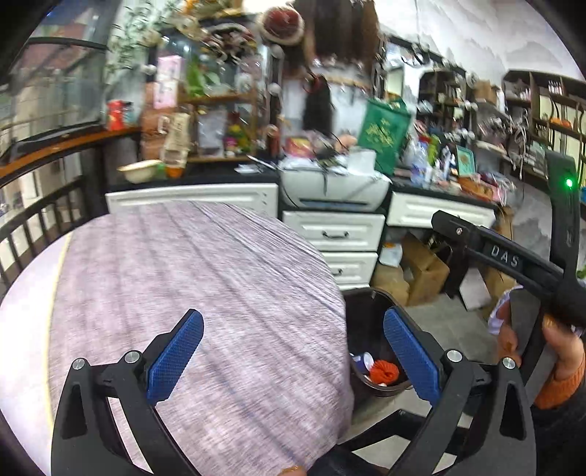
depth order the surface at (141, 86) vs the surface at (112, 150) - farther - The surface at (112, 150).
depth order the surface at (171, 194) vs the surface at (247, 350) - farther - The surface at (171, 194).
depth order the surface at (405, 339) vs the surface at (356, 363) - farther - The surface at (356, 363).
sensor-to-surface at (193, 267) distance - 0.357 m.
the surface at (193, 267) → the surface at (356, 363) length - 0.513 m.
